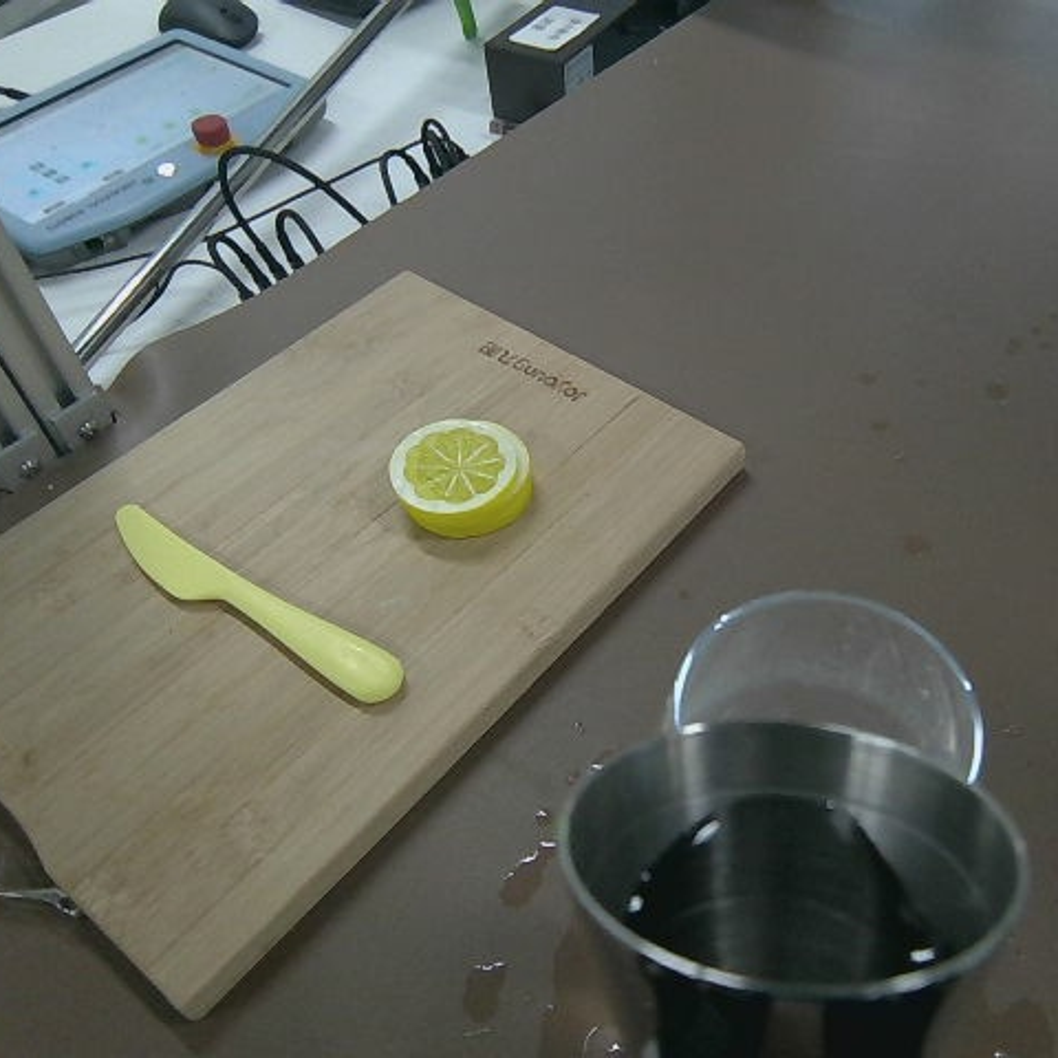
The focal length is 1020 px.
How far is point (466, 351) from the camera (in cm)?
54.7
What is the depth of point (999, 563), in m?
0.48
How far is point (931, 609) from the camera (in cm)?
46.0
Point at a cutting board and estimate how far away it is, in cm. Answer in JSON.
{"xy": [411, 752], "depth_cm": 39.5}
